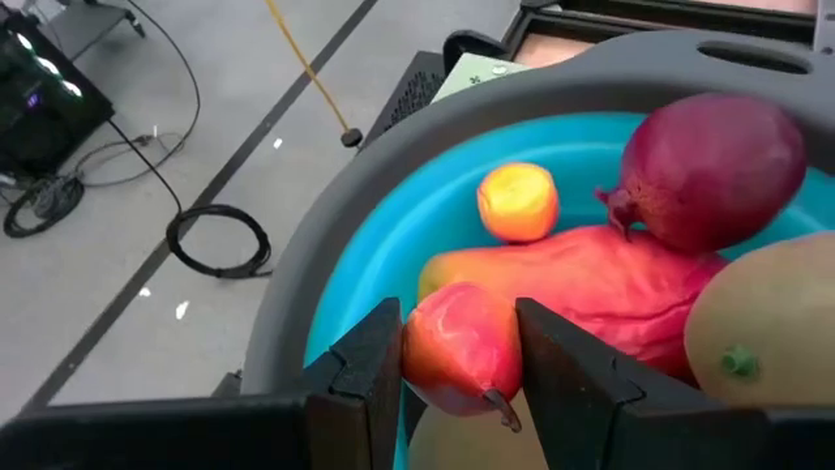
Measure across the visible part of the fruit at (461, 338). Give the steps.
Actual size ≈ 2.9 cm
Edge pixels: (460, 415), (463, 283)
Apparent size = √((463 − 460)² + (415 − 283)²) = 132 px
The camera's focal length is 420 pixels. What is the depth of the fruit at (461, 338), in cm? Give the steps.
Distance = focal length × actual size ÷ apparent size = 420 × 2.9 ÷ 132 = 9.2 cm
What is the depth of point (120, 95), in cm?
201.4
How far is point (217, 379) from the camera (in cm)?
124.5
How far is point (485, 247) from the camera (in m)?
0.160
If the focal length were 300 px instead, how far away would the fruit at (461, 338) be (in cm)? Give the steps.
Distance = focal length × actual size ÷ apparent size = 300 × 2.9 ÷ 132 = 6.6 cm
